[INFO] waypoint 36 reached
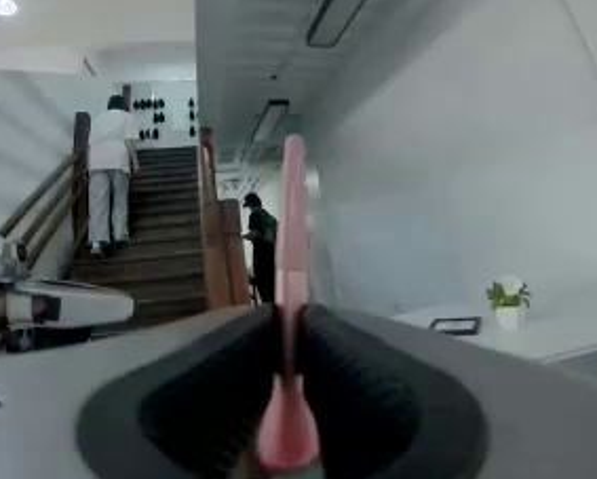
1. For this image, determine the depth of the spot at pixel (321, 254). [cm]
about 417 centimetres
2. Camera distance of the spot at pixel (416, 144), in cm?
about 199 centimetres
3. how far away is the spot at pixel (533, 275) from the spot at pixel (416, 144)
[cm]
about 109 centimetres
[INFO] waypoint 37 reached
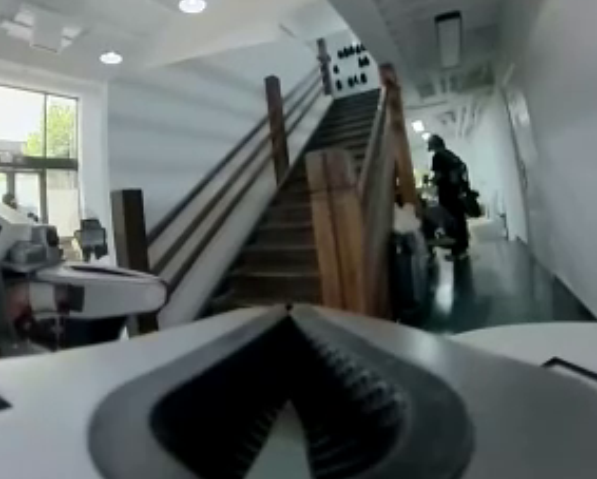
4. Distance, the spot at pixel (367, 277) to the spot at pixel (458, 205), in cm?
about 277 centimetres
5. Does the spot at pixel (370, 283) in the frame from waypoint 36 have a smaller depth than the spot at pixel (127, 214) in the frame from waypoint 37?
no
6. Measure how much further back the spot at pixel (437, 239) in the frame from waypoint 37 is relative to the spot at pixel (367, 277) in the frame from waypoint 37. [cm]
about 213 centimetres
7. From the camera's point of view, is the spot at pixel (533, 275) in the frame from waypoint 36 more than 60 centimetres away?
yes
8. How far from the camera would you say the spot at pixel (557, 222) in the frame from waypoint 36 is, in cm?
about 117 centimetres
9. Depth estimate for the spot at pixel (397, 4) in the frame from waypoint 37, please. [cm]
about 212 centimetres
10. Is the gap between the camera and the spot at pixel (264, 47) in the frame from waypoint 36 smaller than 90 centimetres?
no
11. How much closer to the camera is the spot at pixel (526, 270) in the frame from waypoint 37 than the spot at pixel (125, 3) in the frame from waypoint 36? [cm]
125 centimetres
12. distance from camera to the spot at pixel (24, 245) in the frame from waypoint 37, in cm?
about 23 centimetres
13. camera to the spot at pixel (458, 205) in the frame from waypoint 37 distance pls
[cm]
about 355 centimetres
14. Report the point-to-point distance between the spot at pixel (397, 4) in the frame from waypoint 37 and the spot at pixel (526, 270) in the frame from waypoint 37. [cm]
about 304 centimetres
